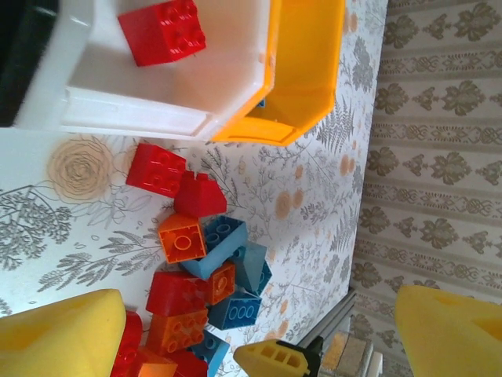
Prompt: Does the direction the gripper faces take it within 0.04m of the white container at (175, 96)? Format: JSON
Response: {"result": false}

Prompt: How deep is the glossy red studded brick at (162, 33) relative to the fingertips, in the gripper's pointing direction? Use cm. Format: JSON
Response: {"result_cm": 13.1}

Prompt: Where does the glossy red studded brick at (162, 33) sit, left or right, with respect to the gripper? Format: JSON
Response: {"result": "left"}

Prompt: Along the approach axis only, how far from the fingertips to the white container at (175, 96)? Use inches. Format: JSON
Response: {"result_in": 6.7}

